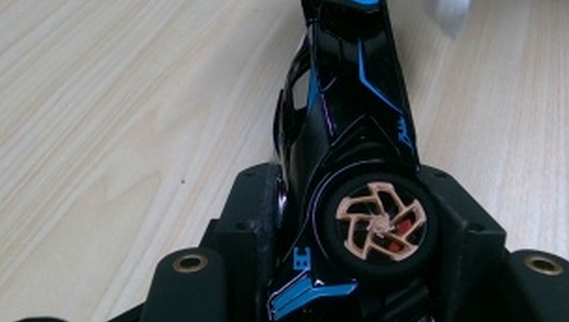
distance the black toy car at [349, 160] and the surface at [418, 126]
Roughly 94 mm
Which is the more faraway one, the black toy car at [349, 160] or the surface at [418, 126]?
The surface at [418, 126]
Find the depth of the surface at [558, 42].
Roughly 183 mm
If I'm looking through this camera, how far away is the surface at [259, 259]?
Roughly 74 mm
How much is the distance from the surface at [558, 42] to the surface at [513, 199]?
Roughly 92 mm
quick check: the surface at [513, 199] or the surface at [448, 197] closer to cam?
The surface at [448, 197]
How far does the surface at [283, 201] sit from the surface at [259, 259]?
Roughly 21 mm
